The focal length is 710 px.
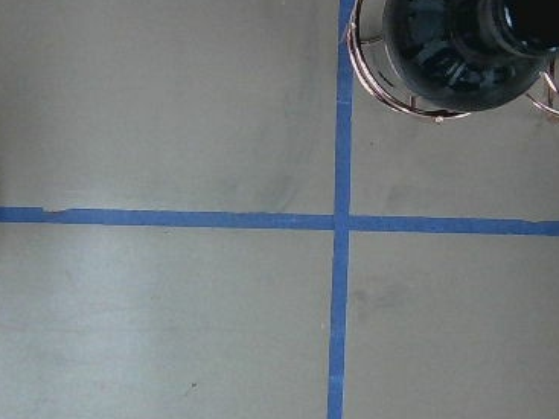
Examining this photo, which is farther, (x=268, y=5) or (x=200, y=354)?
(x=200, y=354)

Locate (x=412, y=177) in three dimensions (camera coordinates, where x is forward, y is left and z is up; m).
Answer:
(0.448, -0.085, 0.020)

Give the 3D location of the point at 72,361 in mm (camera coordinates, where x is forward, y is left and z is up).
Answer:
(479, 134, -99)

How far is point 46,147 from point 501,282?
304 millimetres

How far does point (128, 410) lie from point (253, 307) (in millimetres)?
107

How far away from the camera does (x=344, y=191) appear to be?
1.484 feet

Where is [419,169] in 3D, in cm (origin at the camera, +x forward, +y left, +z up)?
(44.7, -9.0, 2.5)

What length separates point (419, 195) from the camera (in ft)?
1.475

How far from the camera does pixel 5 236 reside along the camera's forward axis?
47.0 cm

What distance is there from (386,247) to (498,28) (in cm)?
27.5

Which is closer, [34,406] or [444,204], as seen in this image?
[444,204]

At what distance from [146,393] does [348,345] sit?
0.444 ft

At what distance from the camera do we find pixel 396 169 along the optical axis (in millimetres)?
448

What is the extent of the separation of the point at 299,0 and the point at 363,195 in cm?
12.9

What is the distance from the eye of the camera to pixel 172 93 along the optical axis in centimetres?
45.0

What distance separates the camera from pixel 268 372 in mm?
472

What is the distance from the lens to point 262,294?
46.5 cm

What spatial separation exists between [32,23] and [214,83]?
11.8 centimetres

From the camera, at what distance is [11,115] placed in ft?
1.504

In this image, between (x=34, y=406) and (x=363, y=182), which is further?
(x=34, y=406)

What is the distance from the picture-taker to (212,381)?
47.5 centimetres
